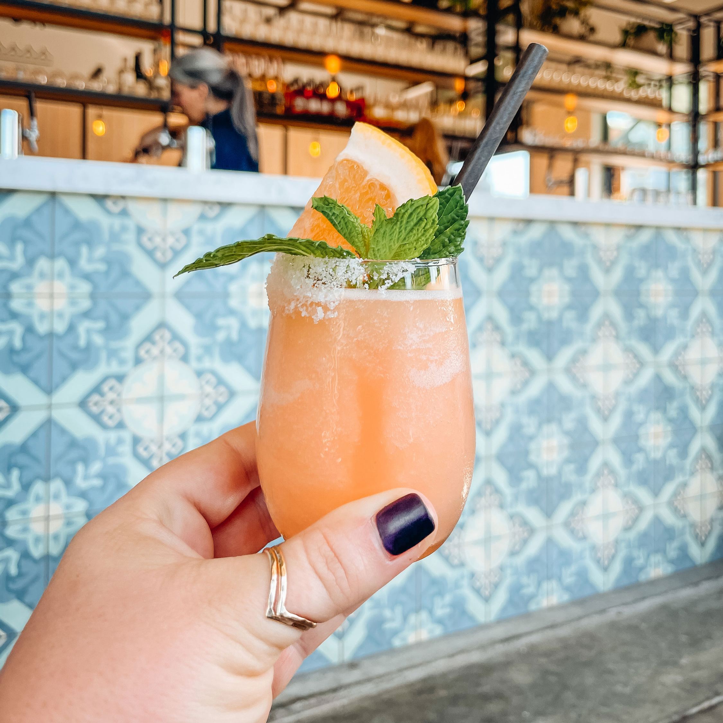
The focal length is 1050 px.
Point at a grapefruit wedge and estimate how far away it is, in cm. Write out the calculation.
Pixel: (366, 182)
Endpoints: (291, 236), (410, 150)
Span in the image = √((410 − 291)² + (236 − 150)²) = 147 px
Actual span ≈ 4.5 cm
Depth = focal length × actual span ÷ span in the image = 1050 × 4.5 ÷ 147 = 32.1 cm
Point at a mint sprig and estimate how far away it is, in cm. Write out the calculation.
Pixel: (369, 242)
Endpoints: (175, 275), (466, 220)
Span in the image = √((466 − 175)² + (275 − 220)²) = 296 px
Actual span ≈ 8.3 cm
Depth = focal length × actual span ÷ span in the image = 1050 × 8.3 ÷ 296 = 29.4 cm
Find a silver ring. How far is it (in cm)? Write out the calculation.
Pixel: (281, 593)
Endpoints: (269, 547), (292, 627)
Span in the image = √((292 − 269)² + (627 − 547)²) = 83 px
Actual span ≈ 2.3 cm
Depth = focal length × actual span ÷ span in the image = 1050 × 2.3 ÷ 83 = 29.1 cm
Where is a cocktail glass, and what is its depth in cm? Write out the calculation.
Pixel: (365, 388)
Endpoints: (359, 496), (371, 262)
Span in the image = √((371 − 359)² + (496 − 262)²) = 234 px
Actual span ≈ 6.9 cm
Depth = focal length × actual span ÷ span in the image = 1050 × 6.9 ÷ 234 = 31.0 cm
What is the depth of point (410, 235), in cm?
29.3
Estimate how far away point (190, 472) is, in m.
0.38
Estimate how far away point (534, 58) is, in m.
0.35
